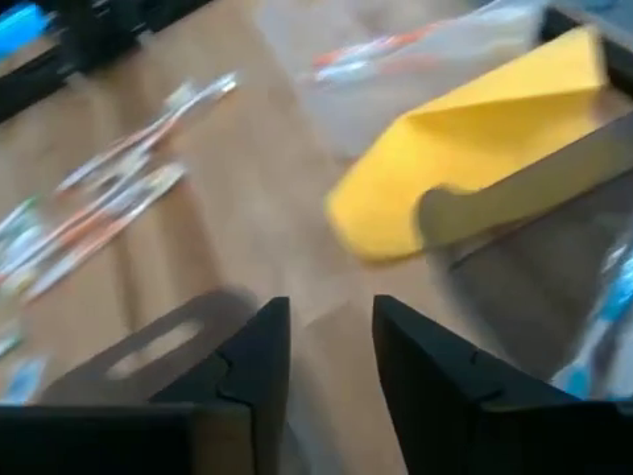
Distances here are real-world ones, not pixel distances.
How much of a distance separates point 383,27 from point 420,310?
298 mm

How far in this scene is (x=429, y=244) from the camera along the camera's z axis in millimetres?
288

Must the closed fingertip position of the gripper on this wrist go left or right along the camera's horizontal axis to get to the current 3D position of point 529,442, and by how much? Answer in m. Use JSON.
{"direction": "right", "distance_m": 0.018}

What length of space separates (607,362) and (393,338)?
199mm

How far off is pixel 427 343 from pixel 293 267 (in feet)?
0.796

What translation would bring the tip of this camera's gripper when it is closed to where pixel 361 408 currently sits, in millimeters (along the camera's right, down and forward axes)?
(21, 83, 144)

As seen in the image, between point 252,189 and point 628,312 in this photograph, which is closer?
point 628,312

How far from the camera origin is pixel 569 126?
1.002ft

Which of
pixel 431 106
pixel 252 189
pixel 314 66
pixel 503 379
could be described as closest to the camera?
pixel 503 379

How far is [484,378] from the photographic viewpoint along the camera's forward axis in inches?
2.54

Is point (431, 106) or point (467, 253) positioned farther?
point (431, 106)

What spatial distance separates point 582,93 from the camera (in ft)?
0.925

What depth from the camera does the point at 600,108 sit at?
0.309 metres

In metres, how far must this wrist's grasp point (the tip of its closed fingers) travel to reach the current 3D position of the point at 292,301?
0.195

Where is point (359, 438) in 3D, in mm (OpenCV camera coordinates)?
(24, 116, 246)

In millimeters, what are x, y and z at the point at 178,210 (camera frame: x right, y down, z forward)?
(-124, -24, 379)

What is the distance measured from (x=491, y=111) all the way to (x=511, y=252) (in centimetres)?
10.0

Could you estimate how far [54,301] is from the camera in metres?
0.364

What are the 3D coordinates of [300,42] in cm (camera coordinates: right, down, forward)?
(-1.8, -20.8, 45.4)

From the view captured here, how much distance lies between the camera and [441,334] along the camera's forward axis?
0.081m

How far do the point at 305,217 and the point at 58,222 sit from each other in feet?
0.865

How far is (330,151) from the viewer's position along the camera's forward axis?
363mm

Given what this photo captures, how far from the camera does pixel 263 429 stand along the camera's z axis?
64 millimetres

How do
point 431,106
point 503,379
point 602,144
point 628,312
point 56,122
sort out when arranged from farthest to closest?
point 56,122, point 431,106, point 602,144, point 628,312, point 503,379

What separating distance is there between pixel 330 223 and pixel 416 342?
0.824 ft

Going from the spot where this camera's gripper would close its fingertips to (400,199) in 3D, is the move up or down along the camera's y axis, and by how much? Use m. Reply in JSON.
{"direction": "up", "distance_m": 0.045}

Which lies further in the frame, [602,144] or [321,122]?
[321,122]
